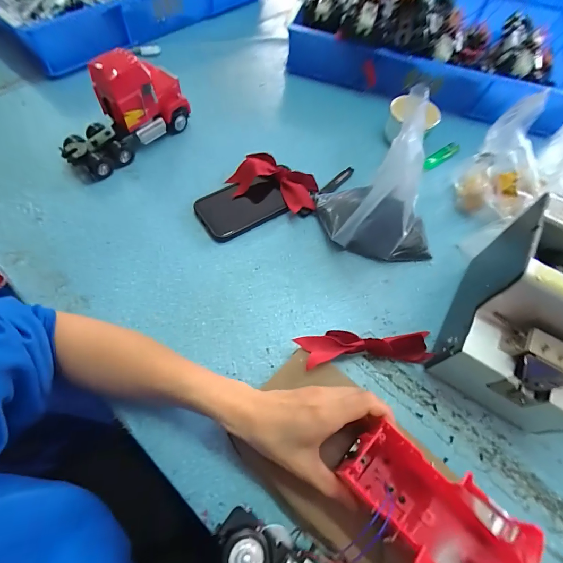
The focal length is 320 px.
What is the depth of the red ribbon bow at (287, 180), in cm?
47.8
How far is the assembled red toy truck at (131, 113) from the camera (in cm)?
46.2
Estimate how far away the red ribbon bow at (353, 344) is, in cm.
36.9
